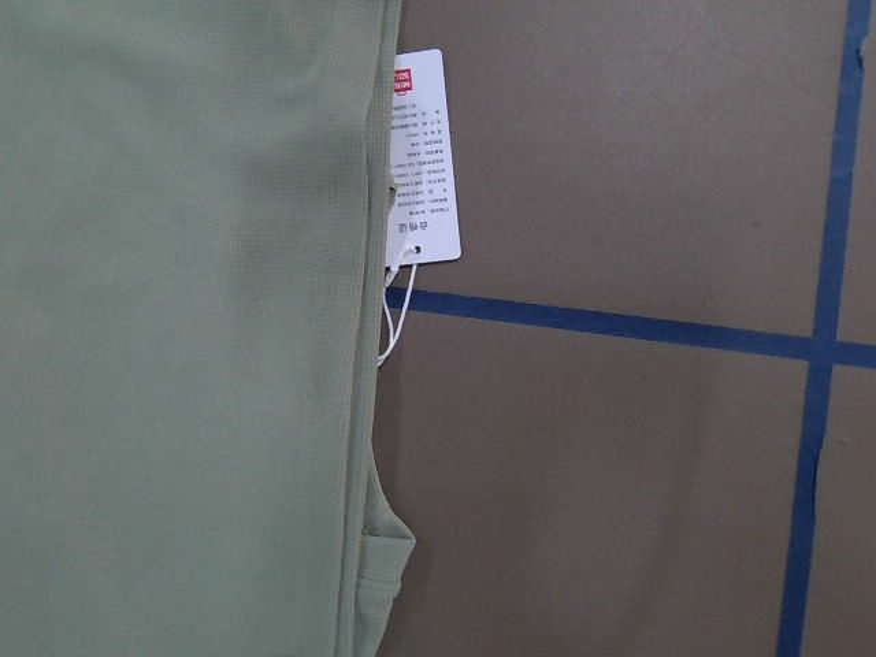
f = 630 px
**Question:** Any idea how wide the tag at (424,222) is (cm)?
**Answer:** 2.8 centimeters

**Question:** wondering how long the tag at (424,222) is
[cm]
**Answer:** 9.9 centimeters

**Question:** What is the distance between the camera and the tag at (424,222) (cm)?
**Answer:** 29.3 centimeters

